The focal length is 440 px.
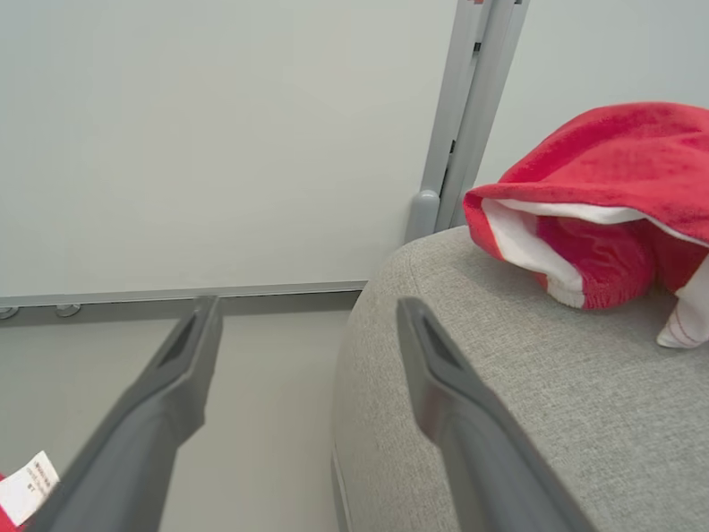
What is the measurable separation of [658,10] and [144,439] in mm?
696

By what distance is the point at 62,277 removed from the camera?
1.933 ft

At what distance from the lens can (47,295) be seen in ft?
1.975

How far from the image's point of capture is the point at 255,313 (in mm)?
731

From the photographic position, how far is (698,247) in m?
0.228

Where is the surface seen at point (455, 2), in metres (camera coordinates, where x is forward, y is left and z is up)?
(0.500, -0.110, 0.290)

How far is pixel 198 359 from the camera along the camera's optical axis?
3.32 inches

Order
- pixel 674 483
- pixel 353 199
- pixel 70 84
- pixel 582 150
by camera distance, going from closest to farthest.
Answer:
pixel 674 483 < pixel 582 150 < pixel 70 84 < pixel 353 199

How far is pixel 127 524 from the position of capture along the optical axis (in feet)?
0.184

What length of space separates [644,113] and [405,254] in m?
0.173

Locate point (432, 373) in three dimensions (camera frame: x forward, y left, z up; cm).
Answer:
(8.6, -1.5, -2.1)

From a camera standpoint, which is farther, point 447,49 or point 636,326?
point 447,49

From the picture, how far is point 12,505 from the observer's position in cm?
19.6

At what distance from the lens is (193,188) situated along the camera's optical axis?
55.6 centimetres

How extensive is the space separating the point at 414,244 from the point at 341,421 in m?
0.168

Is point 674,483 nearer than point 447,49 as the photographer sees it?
Yes

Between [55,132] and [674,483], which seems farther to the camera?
[55,132]

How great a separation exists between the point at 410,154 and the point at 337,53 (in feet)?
0.533

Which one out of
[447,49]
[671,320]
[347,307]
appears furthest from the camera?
[347,307]

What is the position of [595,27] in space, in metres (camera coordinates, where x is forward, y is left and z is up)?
(0.544, -0.279, 0.278)

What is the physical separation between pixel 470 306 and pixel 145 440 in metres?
0.244

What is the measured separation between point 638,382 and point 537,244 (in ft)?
0.278

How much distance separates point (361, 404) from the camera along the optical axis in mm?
328
